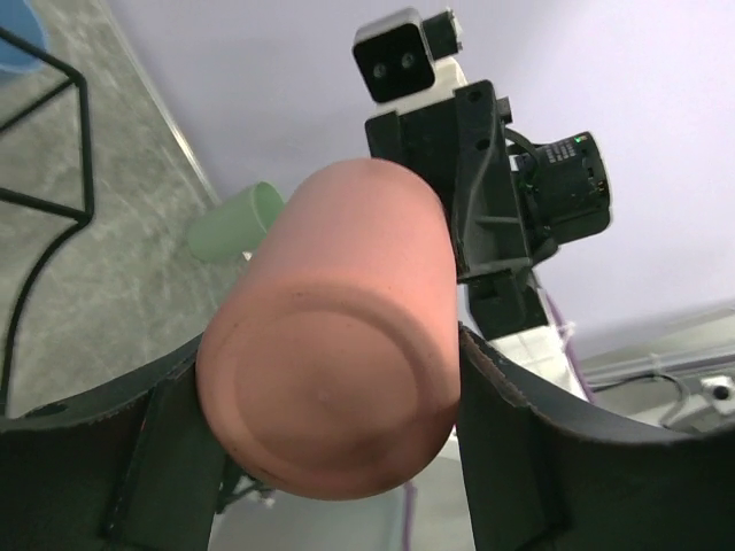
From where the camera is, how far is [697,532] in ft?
0.141

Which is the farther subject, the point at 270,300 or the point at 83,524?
the point at 270,300

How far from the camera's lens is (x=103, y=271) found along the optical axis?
48.4cm

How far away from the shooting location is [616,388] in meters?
0.748

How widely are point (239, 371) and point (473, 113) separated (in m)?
0.186

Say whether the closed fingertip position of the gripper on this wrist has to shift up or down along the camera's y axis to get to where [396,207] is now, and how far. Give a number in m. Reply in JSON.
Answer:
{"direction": "up", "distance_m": 0.039}

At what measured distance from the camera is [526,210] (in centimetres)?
30.8

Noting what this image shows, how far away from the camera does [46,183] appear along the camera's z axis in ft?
1.488

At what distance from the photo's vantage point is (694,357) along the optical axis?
70.4 cm

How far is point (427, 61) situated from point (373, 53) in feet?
0.105

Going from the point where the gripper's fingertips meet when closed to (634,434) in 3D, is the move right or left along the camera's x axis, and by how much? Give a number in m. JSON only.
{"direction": "right", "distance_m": 0.043}

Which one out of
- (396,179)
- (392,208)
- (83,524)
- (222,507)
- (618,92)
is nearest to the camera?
(83,524)

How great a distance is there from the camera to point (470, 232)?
189 millimetres

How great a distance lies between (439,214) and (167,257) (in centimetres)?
49.6

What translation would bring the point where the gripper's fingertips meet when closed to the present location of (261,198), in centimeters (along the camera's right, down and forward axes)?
(-13.8, -12.8, 47.0)

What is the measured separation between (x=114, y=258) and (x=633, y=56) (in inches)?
27.22

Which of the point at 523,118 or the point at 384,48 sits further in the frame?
the point at 523,118

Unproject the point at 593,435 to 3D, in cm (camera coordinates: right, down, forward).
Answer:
(3.1, 2.1, 6.1)

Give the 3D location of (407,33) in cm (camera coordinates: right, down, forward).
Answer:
(2.3, -13.8, 25.3)

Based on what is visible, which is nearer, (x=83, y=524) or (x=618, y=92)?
(x=83, y=524)

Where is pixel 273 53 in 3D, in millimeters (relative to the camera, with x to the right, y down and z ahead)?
(-132, -323, 641)

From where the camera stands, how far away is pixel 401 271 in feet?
0.346

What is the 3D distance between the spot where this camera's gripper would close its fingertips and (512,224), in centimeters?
12.4

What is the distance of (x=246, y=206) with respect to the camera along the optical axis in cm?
56.2

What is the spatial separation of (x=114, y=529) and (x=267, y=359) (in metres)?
0.041

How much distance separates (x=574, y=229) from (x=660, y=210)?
1.536 feet

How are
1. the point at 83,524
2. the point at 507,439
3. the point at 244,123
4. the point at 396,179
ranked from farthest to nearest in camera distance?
the point at 244,123, the point at 396,179, the point at 507,439, the point at 83,524
